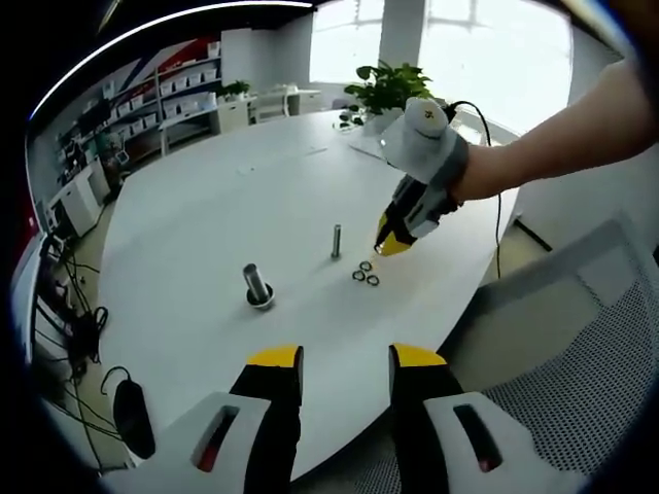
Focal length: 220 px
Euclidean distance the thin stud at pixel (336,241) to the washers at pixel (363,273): 6.2 cm.
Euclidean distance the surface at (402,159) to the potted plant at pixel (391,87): 85.4 cm.
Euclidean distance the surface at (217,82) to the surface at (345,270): 569.4 cm.
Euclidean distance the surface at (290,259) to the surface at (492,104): 274.1 cm.
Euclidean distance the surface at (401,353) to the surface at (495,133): 278.7 cm.
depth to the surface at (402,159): 17.7 cm.
